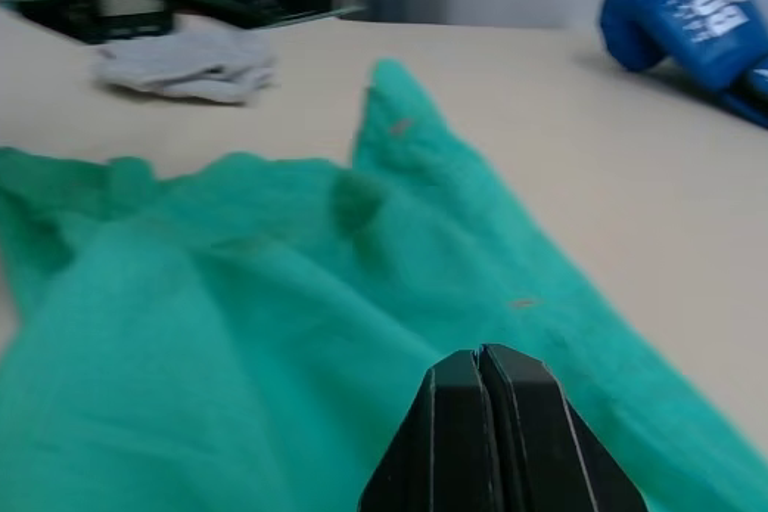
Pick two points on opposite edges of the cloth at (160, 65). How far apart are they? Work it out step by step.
Real size ~ 12.9 cm
Edge pixels: (95, 65), (271, 65)
Size in pixels = 271 - 95 = 176 px
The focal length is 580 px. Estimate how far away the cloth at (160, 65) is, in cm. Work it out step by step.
Depth = focal length * real size / size in pixels = 580 * 12.9 / 176 = 42.5 cm
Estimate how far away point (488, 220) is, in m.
0.27
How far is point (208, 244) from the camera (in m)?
0.23
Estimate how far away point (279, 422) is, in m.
0.17
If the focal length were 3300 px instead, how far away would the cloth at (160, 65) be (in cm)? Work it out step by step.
Depth = focal length * real size / size in pixels = 3300 * 12.9 / 176 = 241.9 cm
